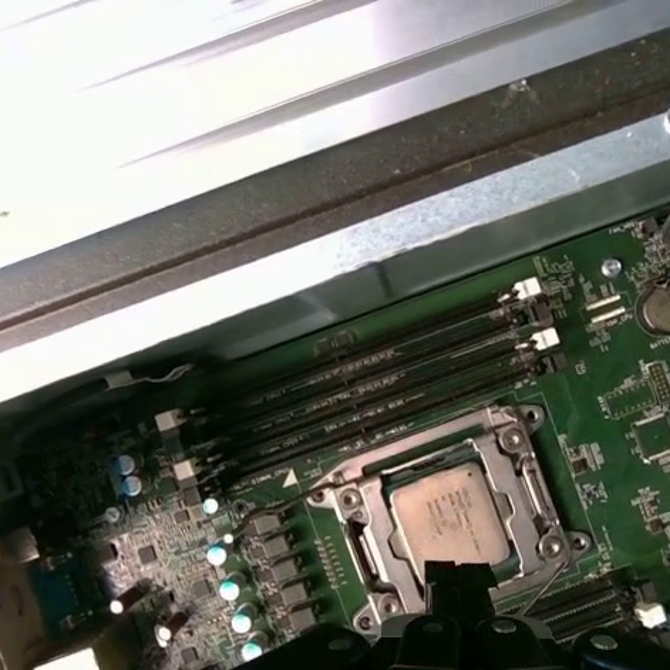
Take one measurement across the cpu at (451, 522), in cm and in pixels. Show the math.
True size ~ 4.0 cm
Opposite edges: (401, 539), (496, 507)
Size in pixels = sqrt((496 - 401)**2 + (539 - 507)**2) = 100 px
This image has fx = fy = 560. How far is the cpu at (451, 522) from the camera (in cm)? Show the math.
Depth = focal length * true size / size in pixels = 560 * 4.0 / 100 = 22.4 cm
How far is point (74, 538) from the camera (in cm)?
22.9
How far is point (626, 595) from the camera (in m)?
0.218
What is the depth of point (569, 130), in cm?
8.5
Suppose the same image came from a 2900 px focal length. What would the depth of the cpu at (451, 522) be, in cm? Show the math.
Depth = focal length * true size / size in pixels = 2900 * 4.0 / 100 = 116.0 cm
